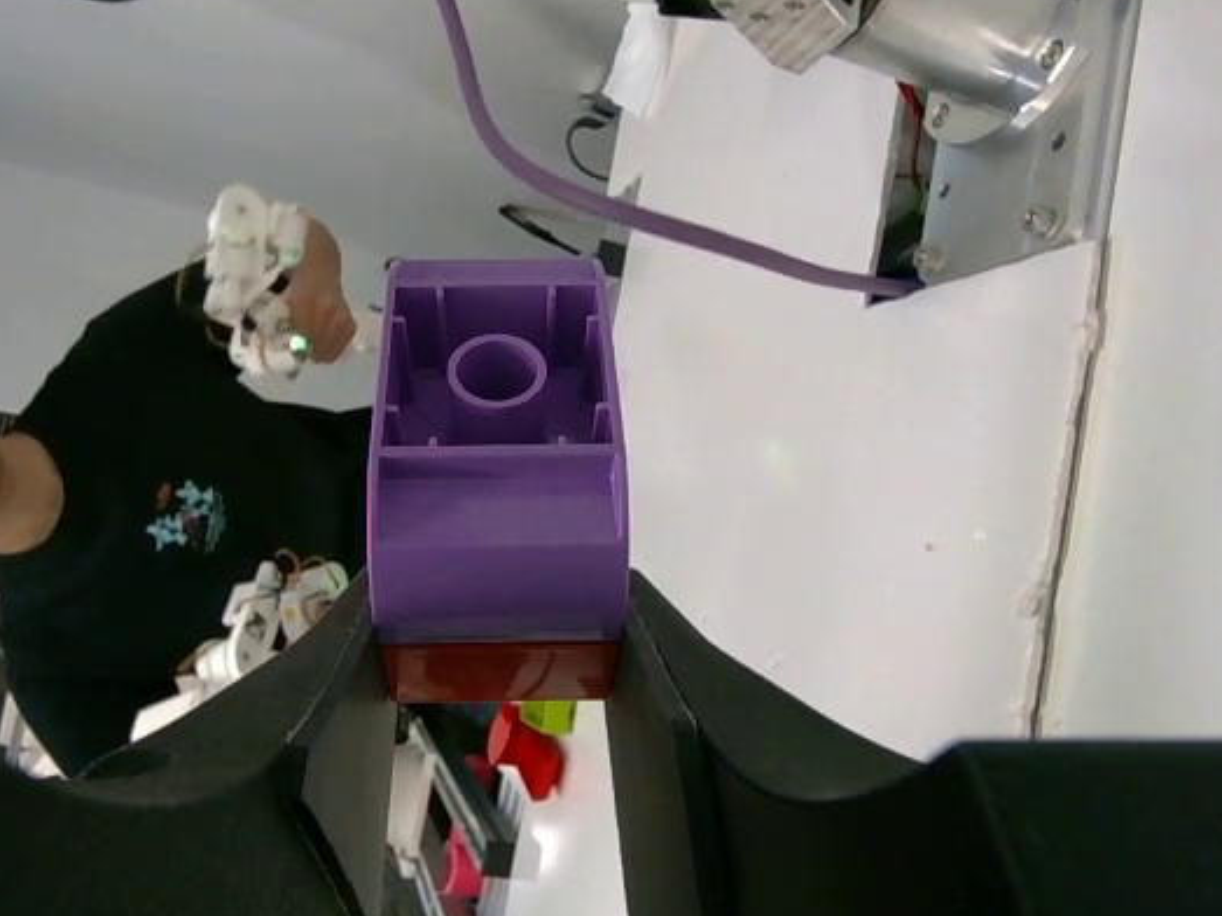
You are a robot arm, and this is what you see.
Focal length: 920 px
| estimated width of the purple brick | 3.1 cm. |
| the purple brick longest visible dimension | 5.4 cm. |
